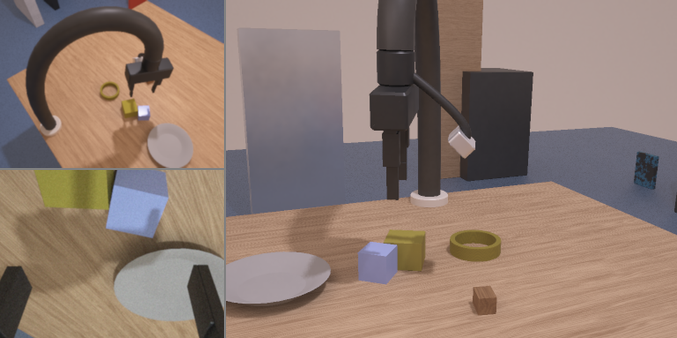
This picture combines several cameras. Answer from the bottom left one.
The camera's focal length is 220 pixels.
[request] how far is the box at [74, 175] from the plate at [167, 281] in real life
A) 12.6 in
B) 4.2 in
C) 8.7 in
D) 6.1 in
[reply] C
[request] Distance of point [56, 208] from the lens?
A) 51.1 in
B) 10.6 in
C) 112.2 in
D) 23.3 in
[reply] B
[request] how far past the box at [74, 175] is point [134, 266], depth-wise
A) 2.2 in
B) 10.1 in
C) 21.5 in
D) 4.7 in
[reply] D
[request] How far apart are point [134, 266] and the cube at [137, 199] in real space, point to point?
A) 3.3 in
B) 5.0 in
C) 7.4 in
[reply] B
[request] For the log: distance between point [121, 310] and point [189, 321]?
A) 3.5 in
B) 5.3 in
C) 2.3 in
[reply] B
